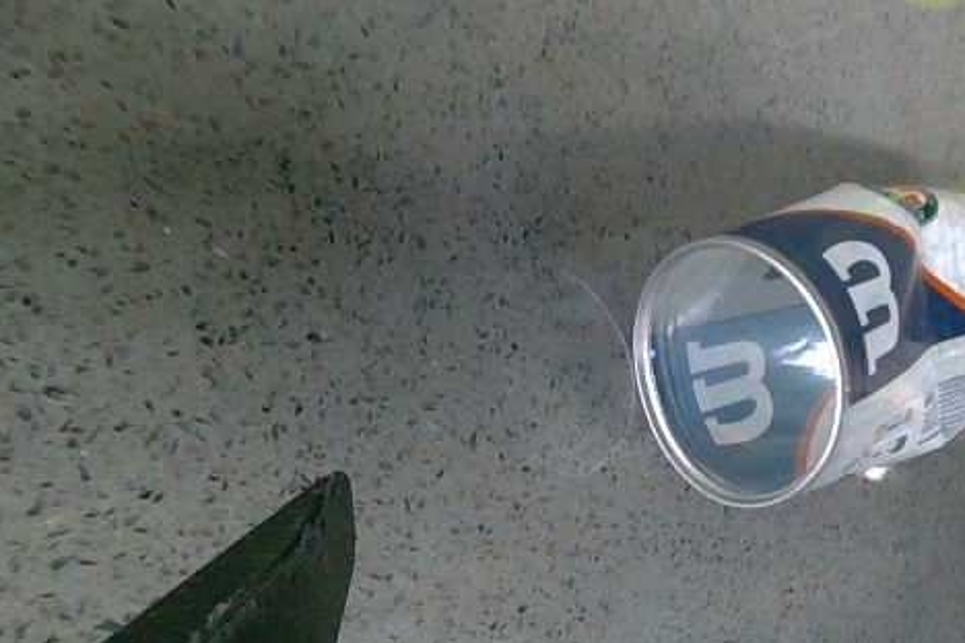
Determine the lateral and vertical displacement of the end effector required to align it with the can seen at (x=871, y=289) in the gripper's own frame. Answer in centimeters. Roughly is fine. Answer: right 6 centimeters, then down 3 centimeters
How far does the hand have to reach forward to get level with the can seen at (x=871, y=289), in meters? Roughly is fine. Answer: around 0.13 meters
